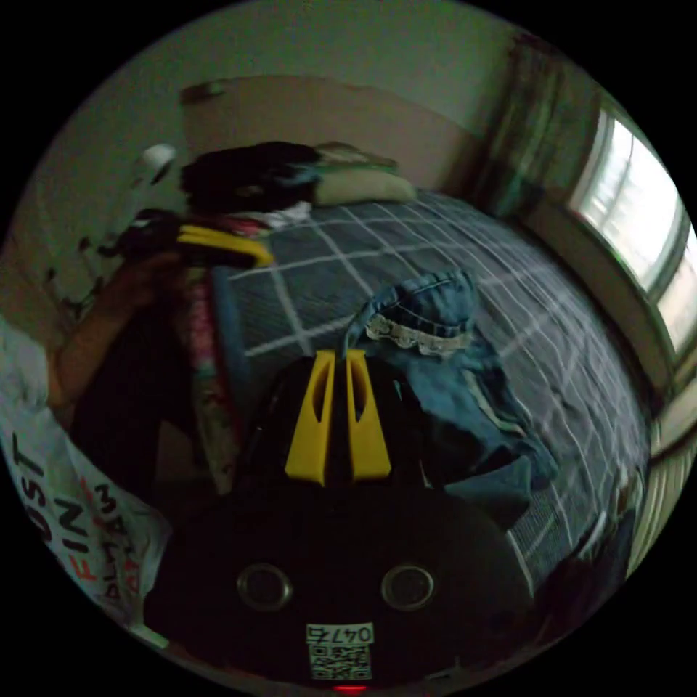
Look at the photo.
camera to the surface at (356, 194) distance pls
28.3 inches from the camera.
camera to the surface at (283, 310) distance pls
15.8 inches from the camera.
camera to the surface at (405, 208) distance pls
33.4 inches from the camera.
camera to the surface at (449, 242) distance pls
27.9 inches from the camera.
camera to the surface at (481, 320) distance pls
19.2 inches from the camera.
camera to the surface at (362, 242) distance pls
23.3 inches from the camera.
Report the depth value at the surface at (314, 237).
It's about 22.2 inches away.
